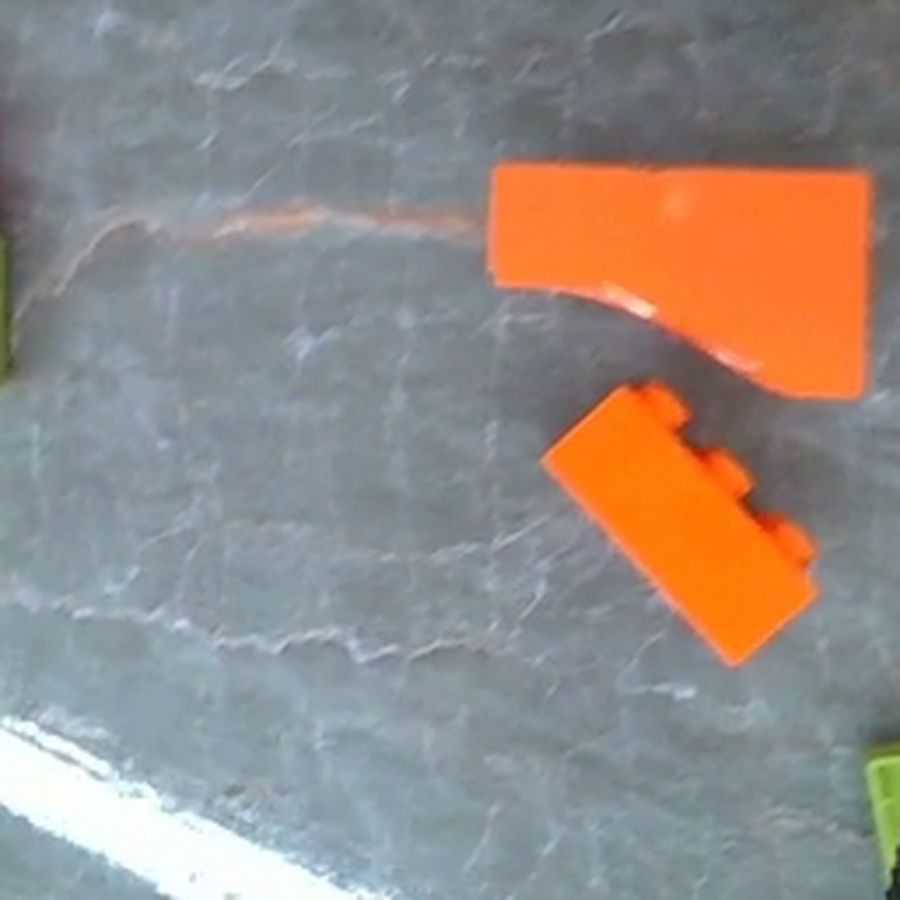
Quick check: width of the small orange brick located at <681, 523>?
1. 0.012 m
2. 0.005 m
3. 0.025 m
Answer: 3. 0.025 m
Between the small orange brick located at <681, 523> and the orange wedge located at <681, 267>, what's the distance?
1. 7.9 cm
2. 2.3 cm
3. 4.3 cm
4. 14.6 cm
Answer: 3. 4.3 cm
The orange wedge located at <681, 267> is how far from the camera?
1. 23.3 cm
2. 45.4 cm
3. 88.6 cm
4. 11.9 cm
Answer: 1. 23.3 cm
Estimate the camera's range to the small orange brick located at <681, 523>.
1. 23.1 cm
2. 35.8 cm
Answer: 1. 23.1 cm
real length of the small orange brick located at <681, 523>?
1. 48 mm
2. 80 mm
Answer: 1. 48 mm
